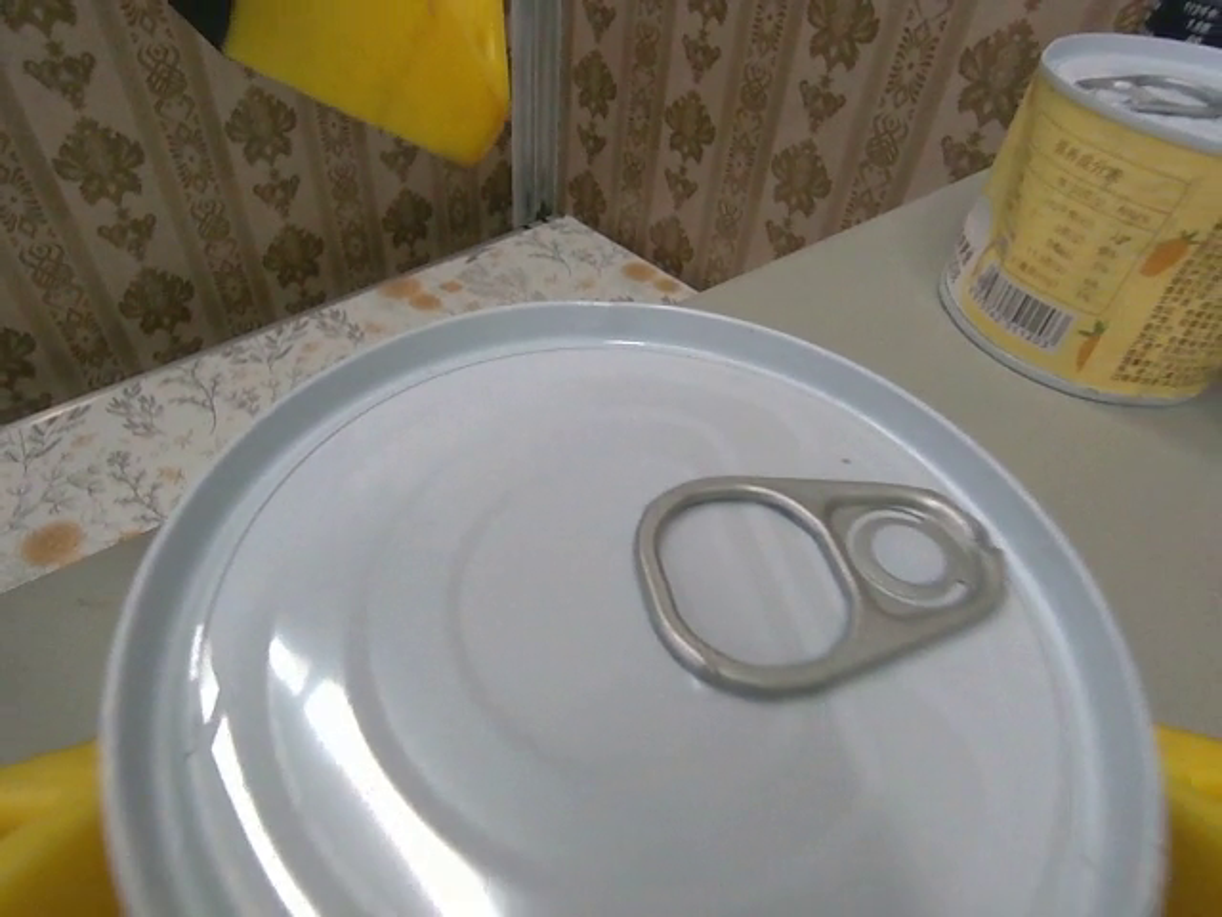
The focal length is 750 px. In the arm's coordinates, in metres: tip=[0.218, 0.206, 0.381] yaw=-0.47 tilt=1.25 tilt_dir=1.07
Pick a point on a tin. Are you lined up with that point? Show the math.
Tin: pixel (1083, 272)
Where the gripper would land, going straight down: (622, 762)
Offset right in the image ≈ 0.105 m
Offset up in the image ≈ 0.107 m
Image right, in the arm's axes = (cos(yaw), sin(yaw)) = (cos(-0.47), sin(-0.47)) = (0.892, -0.453)
Image up, in the arm's axes = (-sin(yaw), cos(yaw)) = (0.453, 0.892)
Move = offset right × image right + offset up × image up = 0.105 × (0.892, -0.453) + 0.107 × (0.453, 0.892) = (0.142, 0.048) m
New position = tip + move = (0.218, 0.206) + (0.142, 0.048) = (0.360, 0.254) m
Distance to move = √(0.142² + 0.048²) = 0.150 m
Lined up (within 0.02 m)? 0.150 ≥ 0.02, so no
